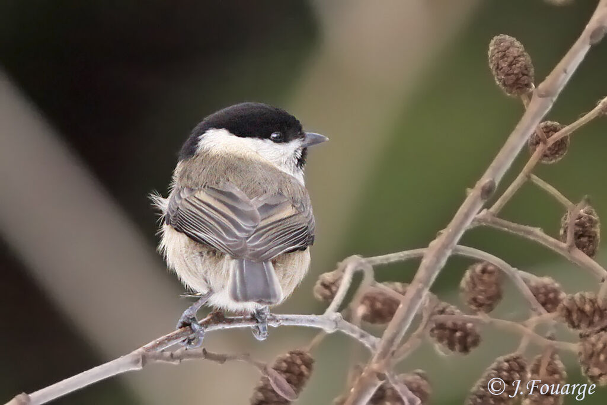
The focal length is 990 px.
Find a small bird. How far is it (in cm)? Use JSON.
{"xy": [239, 211], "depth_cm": 32.5}
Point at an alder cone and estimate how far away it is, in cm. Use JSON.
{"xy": [481, 286], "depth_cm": 30.9}
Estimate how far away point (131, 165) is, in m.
0.398
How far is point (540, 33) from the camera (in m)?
0.401
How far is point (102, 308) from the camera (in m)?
0.396
